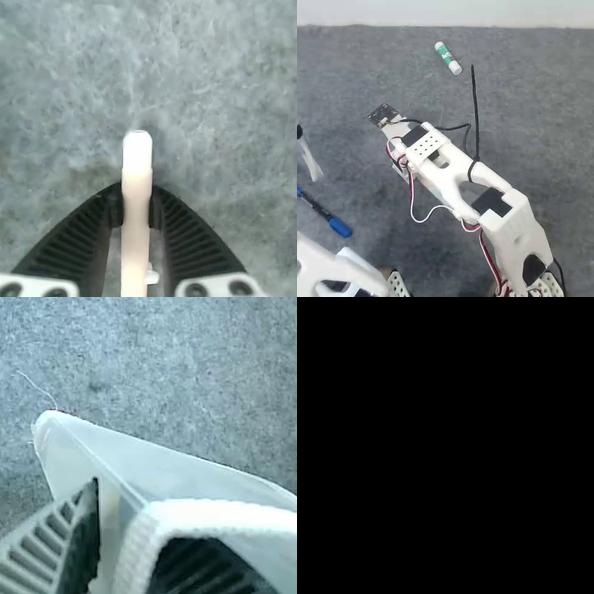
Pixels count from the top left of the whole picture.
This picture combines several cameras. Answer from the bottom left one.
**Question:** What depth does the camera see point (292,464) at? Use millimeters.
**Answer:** 395

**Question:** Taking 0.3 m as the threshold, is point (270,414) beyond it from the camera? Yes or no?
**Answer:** yes

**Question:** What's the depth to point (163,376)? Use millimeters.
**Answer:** 390

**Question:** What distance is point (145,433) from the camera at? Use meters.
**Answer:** 0.366

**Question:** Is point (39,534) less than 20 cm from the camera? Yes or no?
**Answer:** yes

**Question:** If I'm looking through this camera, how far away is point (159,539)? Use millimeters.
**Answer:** 109

